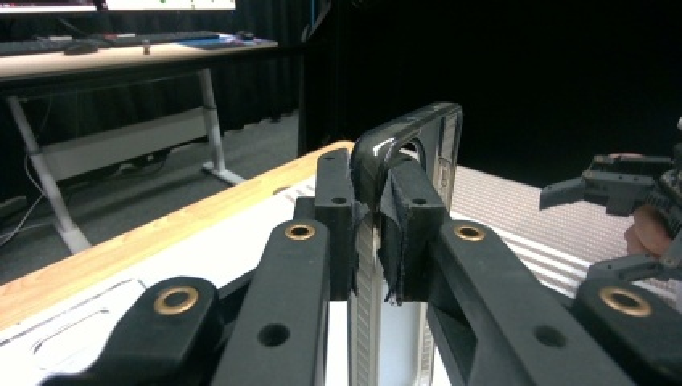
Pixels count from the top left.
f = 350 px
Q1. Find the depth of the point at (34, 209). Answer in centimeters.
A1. Maybe 157.1 centimeters.

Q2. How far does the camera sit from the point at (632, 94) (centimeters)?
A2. About 89.8 centimeters from the camera.

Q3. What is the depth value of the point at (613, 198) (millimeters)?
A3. 307 millimeters or so.

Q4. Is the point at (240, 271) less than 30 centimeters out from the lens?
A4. No

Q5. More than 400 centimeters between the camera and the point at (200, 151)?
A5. No

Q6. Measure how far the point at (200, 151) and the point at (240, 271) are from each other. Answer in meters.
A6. About 1.991 meters apart.

